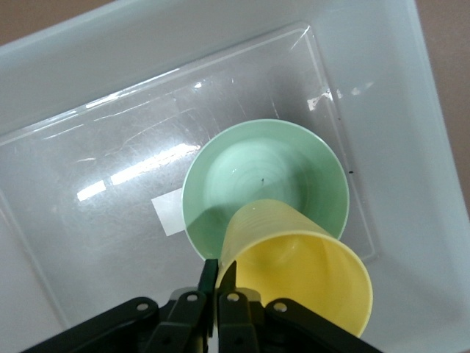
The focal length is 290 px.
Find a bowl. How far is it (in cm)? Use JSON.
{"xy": [264, 176], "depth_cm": 24.7}
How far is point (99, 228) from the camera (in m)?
0.25
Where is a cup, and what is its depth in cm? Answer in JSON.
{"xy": [308, 273], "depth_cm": 18.8}
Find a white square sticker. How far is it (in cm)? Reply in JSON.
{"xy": [167, 214], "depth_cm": 24.8}
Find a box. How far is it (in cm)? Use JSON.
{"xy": [382, 73], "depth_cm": 17.1}
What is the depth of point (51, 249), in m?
0.25
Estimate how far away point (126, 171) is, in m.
0.24
